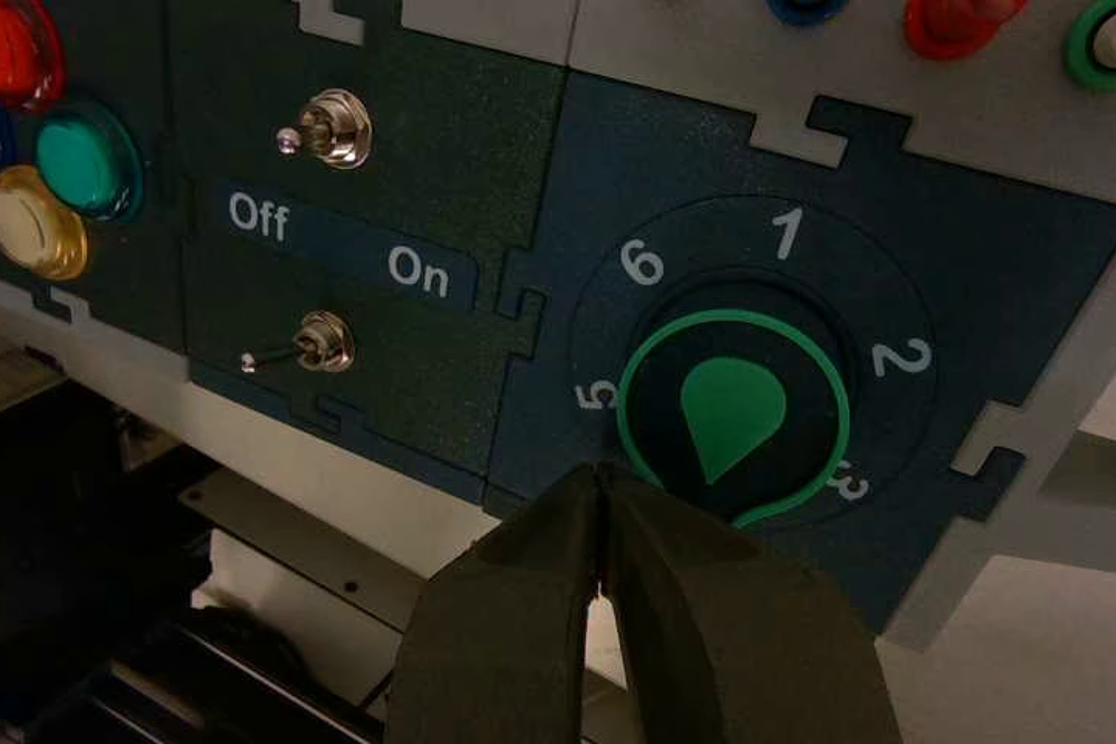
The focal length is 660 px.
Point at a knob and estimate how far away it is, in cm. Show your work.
Position in the image: (732, 416)
Edge pixels: (632, 358), (840, 462)
Size in pixels = √((840 - 632)² + (462 - 358)²) = 233 px
Real size ≈ 4.0 cm
Depth = focal length · real size / size in pixels = 660 · 4.0 / 233 = 11.3 cm
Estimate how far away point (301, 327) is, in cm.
16.9
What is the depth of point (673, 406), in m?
0.12
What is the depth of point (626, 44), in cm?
11.9
